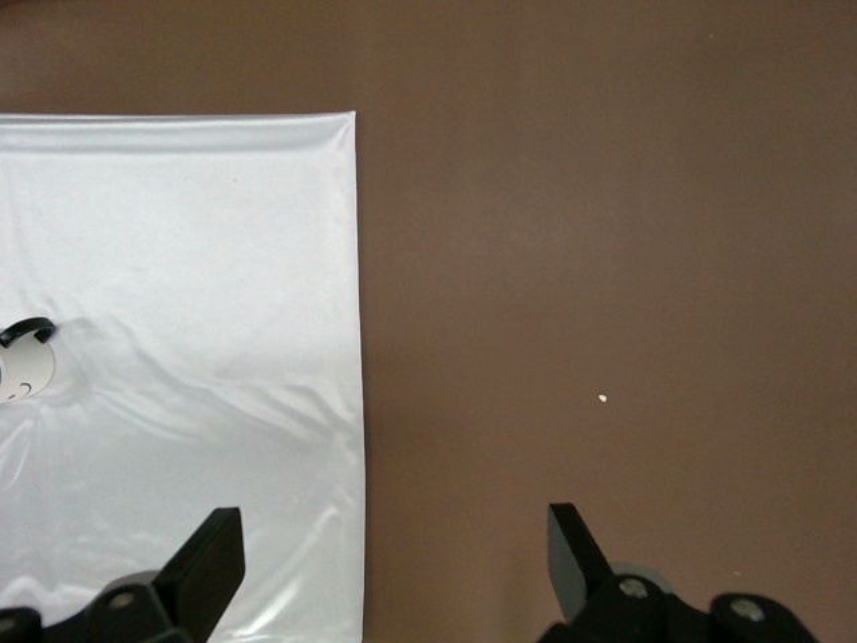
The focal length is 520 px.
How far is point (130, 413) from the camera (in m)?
0.659
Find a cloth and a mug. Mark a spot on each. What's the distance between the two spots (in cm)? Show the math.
Cloth: at (176, 267), depth ≈ 64.4 cm
Mug: at (26, 370), depth ≈ 61.5 cm
Gap across the image ≈ 20.9 cm
Depth gap = 64.4 - 61.5 = 2.9 cm
Distance = sqrt(gap across the image^2 + depth gap^2) = sqrt(20.9^2 + 2.9^2) = 21.1 cm
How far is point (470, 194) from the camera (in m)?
0.638
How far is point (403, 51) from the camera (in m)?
0.626
